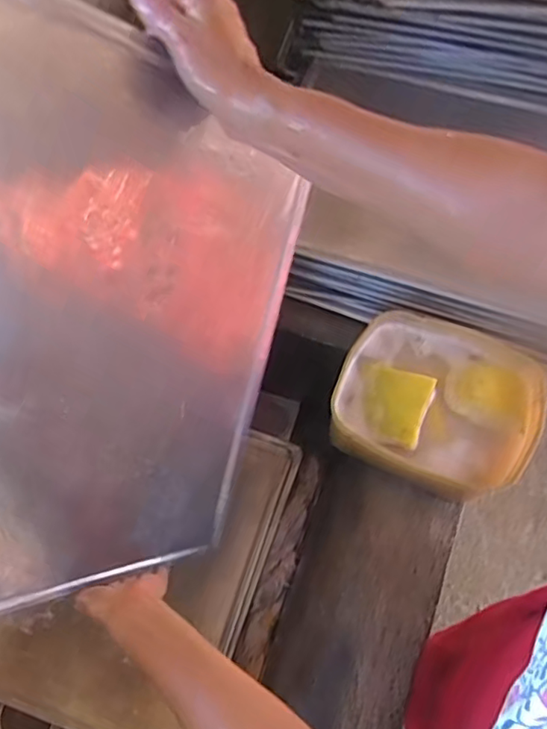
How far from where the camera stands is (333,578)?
59.1 centimetres

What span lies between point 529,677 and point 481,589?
1171 mm

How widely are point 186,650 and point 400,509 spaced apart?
1.031 ft

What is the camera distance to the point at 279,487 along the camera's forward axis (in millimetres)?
807

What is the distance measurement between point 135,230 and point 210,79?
114 mm

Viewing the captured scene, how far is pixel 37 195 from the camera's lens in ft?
1.32

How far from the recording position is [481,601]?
1311 mm

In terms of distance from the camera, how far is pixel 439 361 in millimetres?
682

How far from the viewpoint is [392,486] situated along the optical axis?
25.64 inches

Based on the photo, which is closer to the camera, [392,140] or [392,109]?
[392,140]

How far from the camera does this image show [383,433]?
0.62 metres

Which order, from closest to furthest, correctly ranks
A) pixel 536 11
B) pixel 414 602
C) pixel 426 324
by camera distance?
pixel 414 602 < pixel 426 324 < pixel 536 11

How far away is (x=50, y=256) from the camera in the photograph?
1.364 feet

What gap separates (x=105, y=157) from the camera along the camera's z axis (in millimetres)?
436

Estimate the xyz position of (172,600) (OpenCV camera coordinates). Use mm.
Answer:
(-137, 318, 701)

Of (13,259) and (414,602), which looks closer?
(13,259)

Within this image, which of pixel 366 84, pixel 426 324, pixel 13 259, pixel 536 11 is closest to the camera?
pixel 13 259

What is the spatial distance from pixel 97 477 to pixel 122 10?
842 mm

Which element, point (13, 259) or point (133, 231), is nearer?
point (13, 259)

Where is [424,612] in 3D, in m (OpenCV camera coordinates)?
(0.154, 0.265, 0.582)

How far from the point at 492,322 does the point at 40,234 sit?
1.688 feet

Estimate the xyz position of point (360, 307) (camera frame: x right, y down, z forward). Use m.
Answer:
(0.096, -0.055, 0.743)

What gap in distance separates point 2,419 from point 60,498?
0.324 ft
